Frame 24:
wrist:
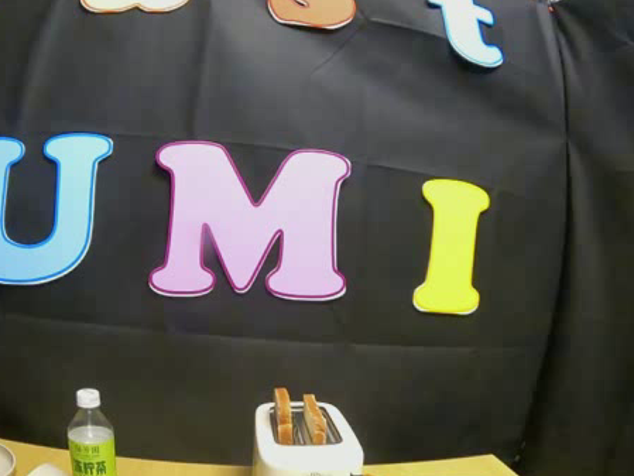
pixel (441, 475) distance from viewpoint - 67.7 cm
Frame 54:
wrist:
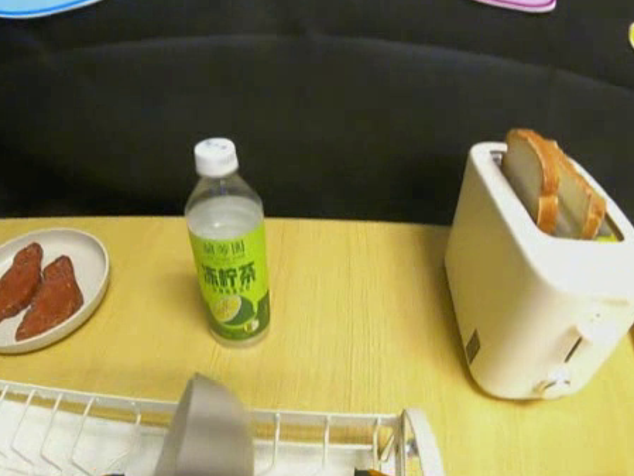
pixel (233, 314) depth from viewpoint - 37.7 cm
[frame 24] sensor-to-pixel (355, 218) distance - 84.5 cm
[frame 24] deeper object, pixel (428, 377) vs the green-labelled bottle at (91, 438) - pixel (428, 377)
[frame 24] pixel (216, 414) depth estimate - 74.6 cm
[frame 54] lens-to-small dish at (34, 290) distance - 43.8 cm
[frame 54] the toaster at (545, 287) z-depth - 28.2 cm
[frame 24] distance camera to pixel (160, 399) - 72.3 cm
